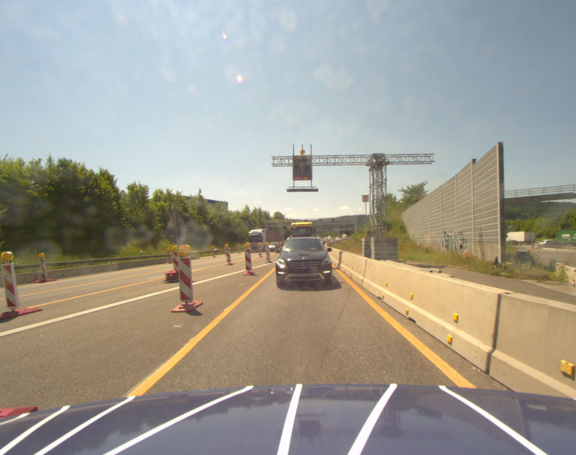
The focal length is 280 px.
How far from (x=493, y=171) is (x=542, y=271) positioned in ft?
16.1

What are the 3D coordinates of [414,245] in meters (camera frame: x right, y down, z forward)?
(15.25, 2.16, 32.57)

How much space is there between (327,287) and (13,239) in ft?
103

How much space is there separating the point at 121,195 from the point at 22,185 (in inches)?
478

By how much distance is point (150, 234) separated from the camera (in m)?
42.9

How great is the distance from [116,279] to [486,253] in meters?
19.8

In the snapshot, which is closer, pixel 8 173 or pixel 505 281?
pixel 505 281

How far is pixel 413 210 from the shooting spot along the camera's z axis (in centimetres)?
3688

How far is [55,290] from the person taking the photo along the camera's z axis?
1246 cm

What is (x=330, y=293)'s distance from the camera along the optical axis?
8.64 meters

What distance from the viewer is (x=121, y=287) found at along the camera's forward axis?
12063 mm

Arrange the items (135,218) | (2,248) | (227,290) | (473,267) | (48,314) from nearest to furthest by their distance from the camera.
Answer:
1. (48,314)
2. (227,290)
3. (473,267)
4. (2,248)
5. (135,218)

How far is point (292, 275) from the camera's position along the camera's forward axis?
8.74 m

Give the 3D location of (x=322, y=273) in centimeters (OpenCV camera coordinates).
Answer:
(119, 158, 923)

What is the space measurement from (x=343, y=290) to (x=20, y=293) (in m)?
13.5

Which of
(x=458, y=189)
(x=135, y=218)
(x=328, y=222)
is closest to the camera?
(x=458, y=189)

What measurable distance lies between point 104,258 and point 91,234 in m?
5.04

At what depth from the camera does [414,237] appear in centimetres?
3614

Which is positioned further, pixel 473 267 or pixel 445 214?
pixel 445 214

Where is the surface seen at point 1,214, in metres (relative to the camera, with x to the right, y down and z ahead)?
(-24.01, -0.97, 24.65)

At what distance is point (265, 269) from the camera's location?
16626 millimetres

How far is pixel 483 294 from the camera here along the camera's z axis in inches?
303

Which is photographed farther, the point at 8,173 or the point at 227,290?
the point at 8,173
